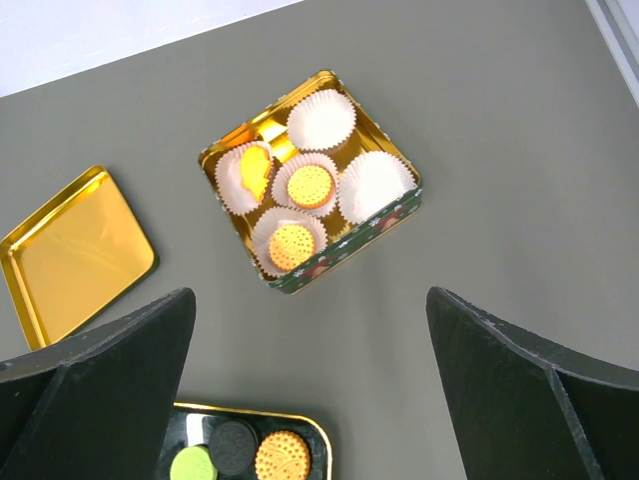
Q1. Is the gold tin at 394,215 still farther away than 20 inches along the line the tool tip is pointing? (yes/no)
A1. No

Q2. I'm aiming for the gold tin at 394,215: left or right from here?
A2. Right

